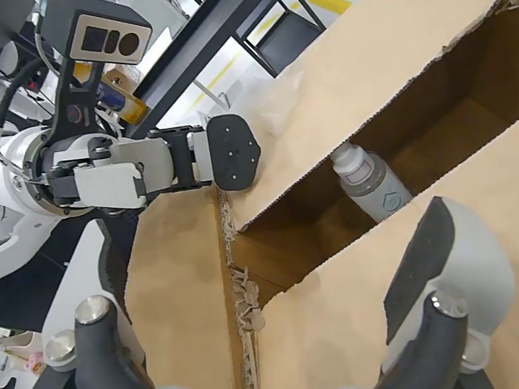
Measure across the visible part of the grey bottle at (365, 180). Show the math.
Actual size: about 3.9 cm
Opposite edges: (348, 195), (386, 163)
Size in pixels = sqrt((386 - 348)^2 + (195 - 163)^2) = 50 px
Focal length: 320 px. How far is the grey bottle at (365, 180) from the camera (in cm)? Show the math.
Distance = focal length * actual size / size in pixels = 320 * 3.9 / 50 = 25.0 cm
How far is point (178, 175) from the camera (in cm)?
25.2
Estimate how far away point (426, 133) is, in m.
0.317
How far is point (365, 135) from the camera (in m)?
0.294
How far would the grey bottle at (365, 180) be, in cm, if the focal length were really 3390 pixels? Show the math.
Distance = focal length * actual size / size in pixels = 3390 * 3.9 / 50 = 264.4 cm
